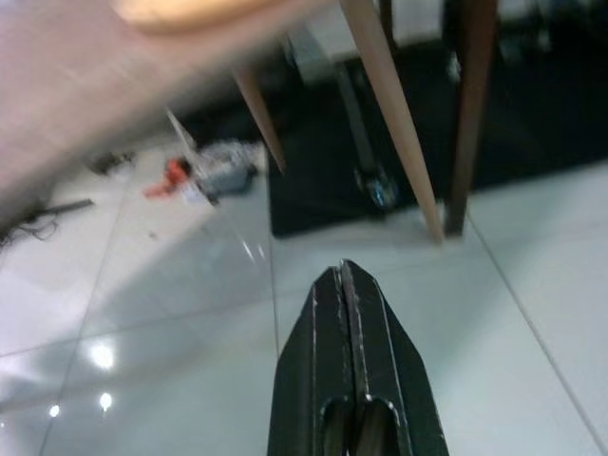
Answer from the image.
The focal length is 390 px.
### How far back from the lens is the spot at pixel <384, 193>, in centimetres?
About 101.2 cm.

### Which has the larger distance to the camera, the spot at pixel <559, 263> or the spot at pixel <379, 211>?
The spot at pixel <379, 211>.

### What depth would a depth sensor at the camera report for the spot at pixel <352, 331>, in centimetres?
About 7.7 cm.

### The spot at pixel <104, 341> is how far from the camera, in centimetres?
About 93.9 cm.

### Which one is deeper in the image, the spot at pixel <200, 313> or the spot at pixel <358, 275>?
The spot at pixel <200, 313>.

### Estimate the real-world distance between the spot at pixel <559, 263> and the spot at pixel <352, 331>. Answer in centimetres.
About 92.7 cm.

